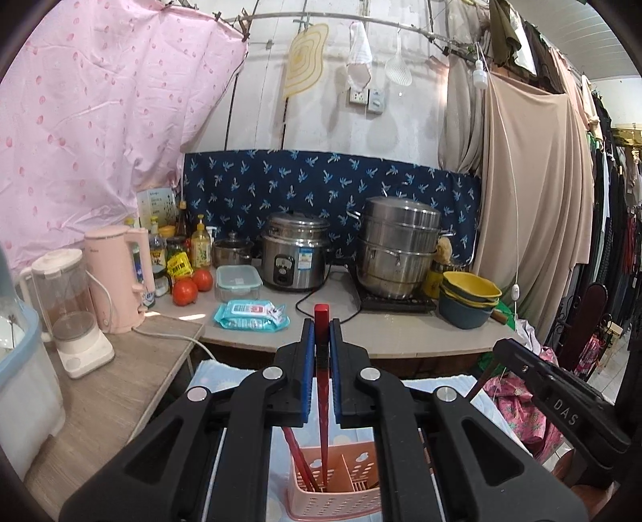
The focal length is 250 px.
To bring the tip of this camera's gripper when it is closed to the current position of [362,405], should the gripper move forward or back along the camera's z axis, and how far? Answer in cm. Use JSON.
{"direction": "back", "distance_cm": 6.3}

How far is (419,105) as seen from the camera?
3.389ft

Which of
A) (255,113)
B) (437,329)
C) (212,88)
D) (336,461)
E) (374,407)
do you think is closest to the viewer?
(374,407)

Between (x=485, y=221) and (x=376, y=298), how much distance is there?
0.682 m

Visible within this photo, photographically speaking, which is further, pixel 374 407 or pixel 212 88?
pixel 212 88

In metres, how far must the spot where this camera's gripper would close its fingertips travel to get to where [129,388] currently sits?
0.442

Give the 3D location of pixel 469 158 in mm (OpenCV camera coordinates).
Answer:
(732, -505, 989)

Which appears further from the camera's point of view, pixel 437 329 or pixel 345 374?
pixel 437 329

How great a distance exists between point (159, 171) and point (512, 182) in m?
1.582

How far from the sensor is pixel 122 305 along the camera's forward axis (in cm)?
43.3

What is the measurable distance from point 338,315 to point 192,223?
2.665 ft

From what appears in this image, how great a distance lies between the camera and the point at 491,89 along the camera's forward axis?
2.540 ft

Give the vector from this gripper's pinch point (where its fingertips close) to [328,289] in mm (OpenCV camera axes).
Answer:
(25, 77, 811)

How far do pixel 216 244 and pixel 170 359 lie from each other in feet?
2.091

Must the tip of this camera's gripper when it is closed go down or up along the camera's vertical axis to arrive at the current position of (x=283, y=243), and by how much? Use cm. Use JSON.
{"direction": "up", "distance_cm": 9.2}

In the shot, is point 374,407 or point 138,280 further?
point 138,280

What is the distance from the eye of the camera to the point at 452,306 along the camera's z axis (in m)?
0.738

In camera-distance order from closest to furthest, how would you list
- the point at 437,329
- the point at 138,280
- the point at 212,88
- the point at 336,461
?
the point at 336,461, the point at 138,280, the point at 437,329, the point at 212,88

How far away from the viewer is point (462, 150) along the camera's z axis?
39.31 inches

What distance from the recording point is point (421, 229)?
0.724 meters

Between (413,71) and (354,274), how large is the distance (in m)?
1.130

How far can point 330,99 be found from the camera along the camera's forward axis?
1018mm

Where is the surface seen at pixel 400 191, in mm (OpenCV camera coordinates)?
(354, -312, 1047)

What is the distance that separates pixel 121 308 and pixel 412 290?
2.858 ft

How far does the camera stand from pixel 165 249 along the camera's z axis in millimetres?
785

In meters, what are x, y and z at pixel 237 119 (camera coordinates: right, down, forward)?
(-0.416, -0.693, 1.022)

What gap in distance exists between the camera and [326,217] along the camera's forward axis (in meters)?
1.079
